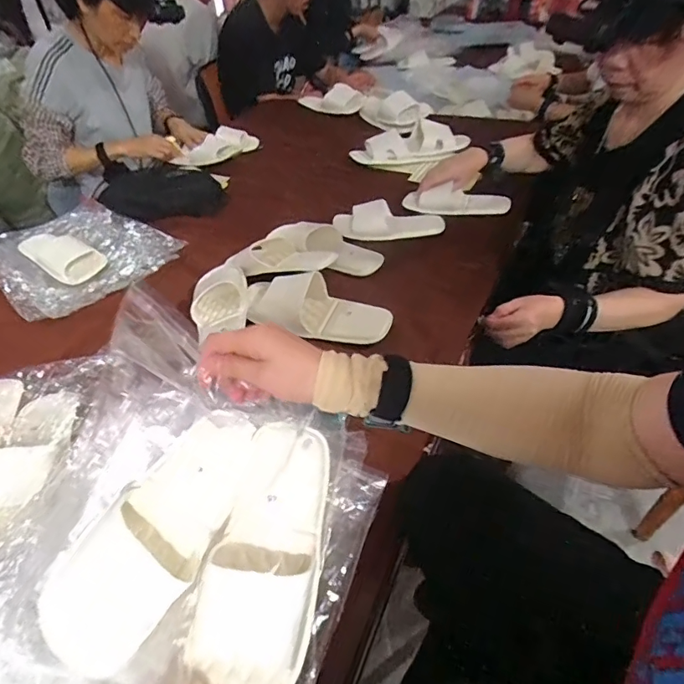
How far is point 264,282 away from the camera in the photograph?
2.792 feet

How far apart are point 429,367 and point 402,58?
2498mm

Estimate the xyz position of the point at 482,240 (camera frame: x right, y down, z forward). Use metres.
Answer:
(0.306, -0.221, 1.012)

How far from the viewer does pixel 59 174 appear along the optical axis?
125.1cm

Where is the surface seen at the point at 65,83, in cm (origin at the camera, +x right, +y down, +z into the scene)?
(-71.5, -67.0, 120.5)

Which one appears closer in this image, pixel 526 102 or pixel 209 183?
pixel 209 183

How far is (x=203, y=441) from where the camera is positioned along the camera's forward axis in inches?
19.29

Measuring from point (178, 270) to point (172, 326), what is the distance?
1.912 feet

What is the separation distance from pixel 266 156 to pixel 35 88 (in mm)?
591

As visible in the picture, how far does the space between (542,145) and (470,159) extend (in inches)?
7.07

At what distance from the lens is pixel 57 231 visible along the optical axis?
104.2cm

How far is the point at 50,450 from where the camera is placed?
0.584 m

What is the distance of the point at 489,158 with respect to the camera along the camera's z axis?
3.424ft

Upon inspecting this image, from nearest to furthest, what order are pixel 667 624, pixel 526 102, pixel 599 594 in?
pixel 667 624
pixel 599 594
pixel 526 102

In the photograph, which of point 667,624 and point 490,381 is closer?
point 667,624

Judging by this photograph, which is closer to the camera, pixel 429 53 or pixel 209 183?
pixel 209 183

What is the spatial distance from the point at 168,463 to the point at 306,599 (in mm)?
189

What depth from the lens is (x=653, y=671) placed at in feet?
0.870

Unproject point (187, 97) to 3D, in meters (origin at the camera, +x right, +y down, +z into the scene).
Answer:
(-0.713, -1.127, 2.143)

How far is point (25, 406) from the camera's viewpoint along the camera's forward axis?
657 millimetres

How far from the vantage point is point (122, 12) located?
1123 mm

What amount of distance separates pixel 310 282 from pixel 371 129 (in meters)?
0.855

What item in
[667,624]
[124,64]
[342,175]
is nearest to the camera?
[667,624]
